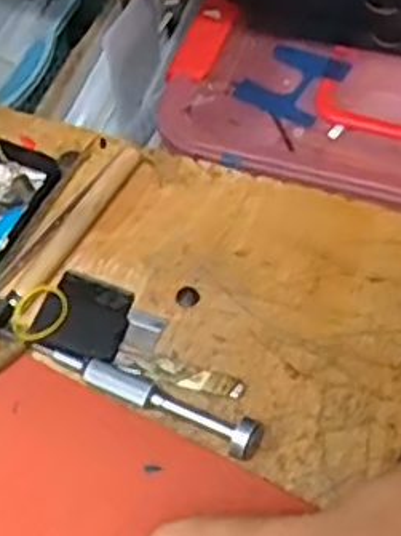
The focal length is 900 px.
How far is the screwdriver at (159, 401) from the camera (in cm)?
38.6
